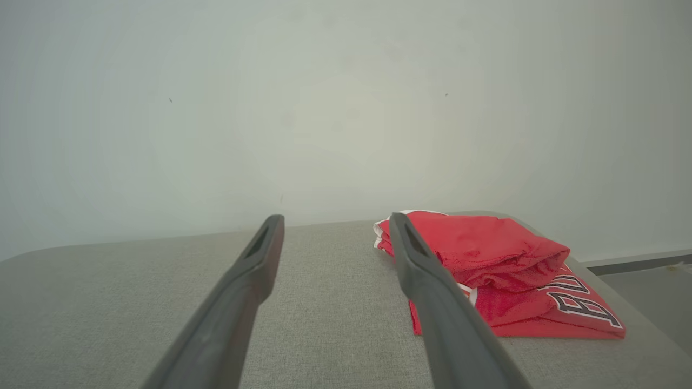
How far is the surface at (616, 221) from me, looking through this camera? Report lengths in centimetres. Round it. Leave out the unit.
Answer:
68
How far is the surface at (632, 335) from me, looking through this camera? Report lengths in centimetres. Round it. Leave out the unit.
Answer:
26
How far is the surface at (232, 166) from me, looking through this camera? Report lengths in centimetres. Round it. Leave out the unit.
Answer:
60
